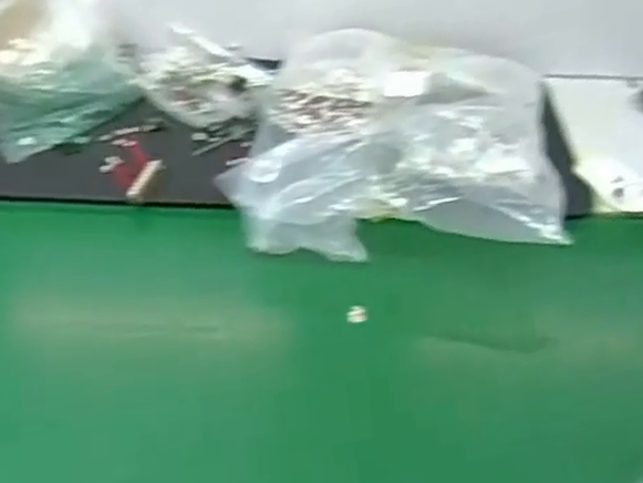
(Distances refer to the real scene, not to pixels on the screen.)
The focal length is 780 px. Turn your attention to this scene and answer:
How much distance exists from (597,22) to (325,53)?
23.63 inches

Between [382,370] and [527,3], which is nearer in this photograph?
[382,370]

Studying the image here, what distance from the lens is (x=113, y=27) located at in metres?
0.93

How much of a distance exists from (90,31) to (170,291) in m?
0.32

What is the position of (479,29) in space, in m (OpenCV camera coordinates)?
(0.300, -0.402, 1.474)

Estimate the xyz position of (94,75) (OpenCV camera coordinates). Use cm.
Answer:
(-25.7, -18.8, 88.3)

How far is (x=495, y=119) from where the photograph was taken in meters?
0.79

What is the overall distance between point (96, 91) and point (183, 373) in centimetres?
35.1

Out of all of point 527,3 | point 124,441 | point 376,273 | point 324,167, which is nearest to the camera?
point 324,167

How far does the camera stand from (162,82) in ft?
3.11

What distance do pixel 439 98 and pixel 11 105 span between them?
1.506ft

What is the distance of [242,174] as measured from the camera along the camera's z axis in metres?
0.74

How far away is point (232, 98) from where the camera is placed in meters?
0.94

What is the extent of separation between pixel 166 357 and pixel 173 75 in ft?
1.14

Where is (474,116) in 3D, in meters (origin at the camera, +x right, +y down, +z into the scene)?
(0.154, -0.125, 0.784)

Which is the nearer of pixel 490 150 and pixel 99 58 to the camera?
pixel 490 150

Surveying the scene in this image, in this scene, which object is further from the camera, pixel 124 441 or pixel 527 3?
pixel 527 3

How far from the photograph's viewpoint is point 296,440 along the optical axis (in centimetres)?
89.8

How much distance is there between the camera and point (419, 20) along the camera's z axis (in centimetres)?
155.2

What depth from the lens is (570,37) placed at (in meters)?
1.32

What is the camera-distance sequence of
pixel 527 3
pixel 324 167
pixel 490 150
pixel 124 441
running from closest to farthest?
pixel 324 167 → pixel 490 150 → pixel 124 441 → pixel 527 3

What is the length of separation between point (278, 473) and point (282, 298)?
199 mm

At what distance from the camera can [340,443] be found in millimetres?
872
